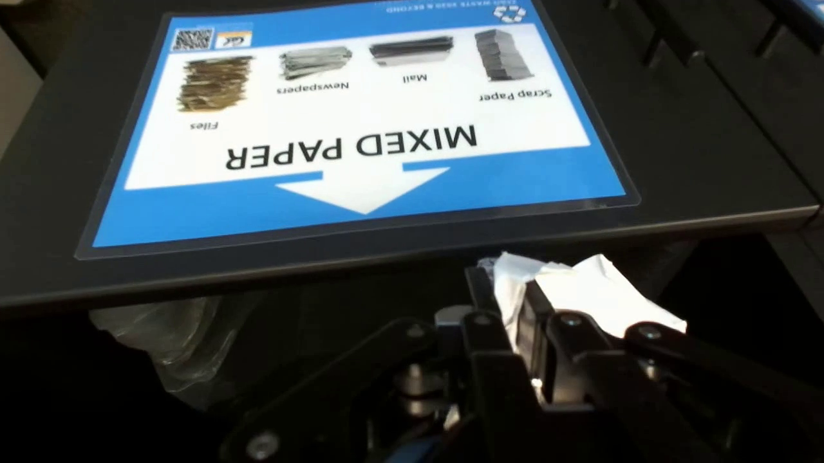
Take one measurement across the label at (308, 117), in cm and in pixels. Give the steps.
True size: about 27.7 cm
Edge pixels: (130, 133), (578, 95)
Apparent size = sqrt((578 - 130)^2 + (133 - 95)^2) = 450 px
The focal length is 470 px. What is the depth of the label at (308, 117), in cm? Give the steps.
Distance from the camera = focal length * true size / apparent size = 470 * 27.7 / 450 = 28.9 cm
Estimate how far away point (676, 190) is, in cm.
25.3
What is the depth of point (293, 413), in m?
0.090
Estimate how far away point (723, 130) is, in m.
0.280
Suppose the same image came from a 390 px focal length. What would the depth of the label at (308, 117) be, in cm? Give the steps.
Distance from the camera = focal length * true size / apparent size = 390 * 27.7 / 450 = 24.0 cm
